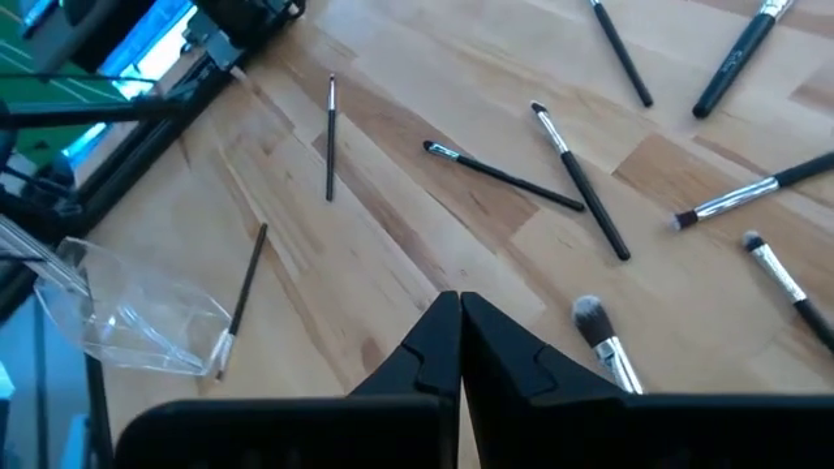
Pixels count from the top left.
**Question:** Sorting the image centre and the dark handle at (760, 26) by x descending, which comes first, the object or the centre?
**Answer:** the object

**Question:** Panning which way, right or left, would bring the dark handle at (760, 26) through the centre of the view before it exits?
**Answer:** right

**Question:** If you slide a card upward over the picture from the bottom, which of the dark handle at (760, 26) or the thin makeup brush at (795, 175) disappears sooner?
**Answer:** the thin makeup brush

